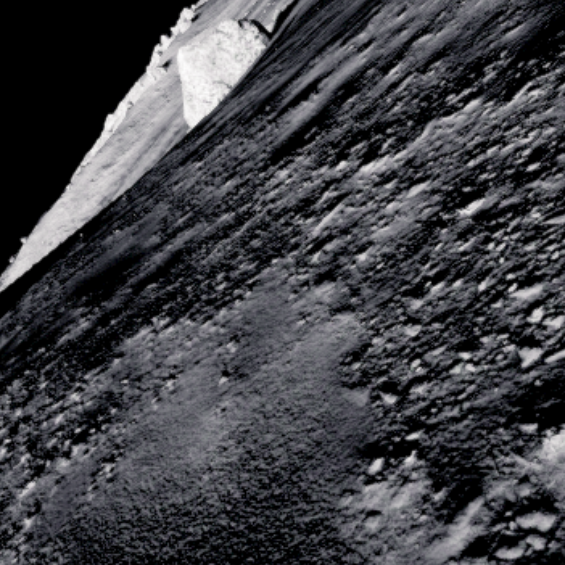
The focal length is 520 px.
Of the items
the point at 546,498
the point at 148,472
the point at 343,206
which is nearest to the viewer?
the point at 546,498

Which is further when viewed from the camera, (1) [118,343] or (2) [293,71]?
(2) [293,71]

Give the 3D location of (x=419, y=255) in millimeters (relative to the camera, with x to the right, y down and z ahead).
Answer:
(444, -91, 1619)

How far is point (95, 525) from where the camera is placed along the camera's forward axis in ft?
6.15

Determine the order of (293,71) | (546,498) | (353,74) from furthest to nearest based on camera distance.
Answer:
(293,71) → (353,74) → (546,498)

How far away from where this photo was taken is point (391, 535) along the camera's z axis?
101cm

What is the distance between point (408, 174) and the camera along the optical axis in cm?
203

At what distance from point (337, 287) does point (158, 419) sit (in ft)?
2.87

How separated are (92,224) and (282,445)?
8621 millimetres

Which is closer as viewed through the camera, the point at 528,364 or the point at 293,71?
the point at 528,364

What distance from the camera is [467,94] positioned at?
2091mm

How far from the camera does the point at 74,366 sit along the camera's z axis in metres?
3.38

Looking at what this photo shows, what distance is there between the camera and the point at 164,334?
2.72 metres

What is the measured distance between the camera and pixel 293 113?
4.26 metres

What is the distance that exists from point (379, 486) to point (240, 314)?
4.09 feet

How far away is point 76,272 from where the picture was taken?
20.7 feet

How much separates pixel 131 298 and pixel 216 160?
88.6 inches

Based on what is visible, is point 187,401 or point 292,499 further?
point 187,401

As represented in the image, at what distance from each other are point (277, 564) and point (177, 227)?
3.59m

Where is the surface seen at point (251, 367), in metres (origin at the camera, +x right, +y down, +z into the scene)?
(-0.10, 0.30, 1.87)

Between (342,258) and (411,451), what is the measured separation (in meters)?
0.99

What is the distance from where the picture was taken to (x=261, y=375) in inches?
70.5

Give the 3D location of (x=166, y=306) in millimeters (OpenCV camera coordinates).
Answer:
(-649, 129, 3049)
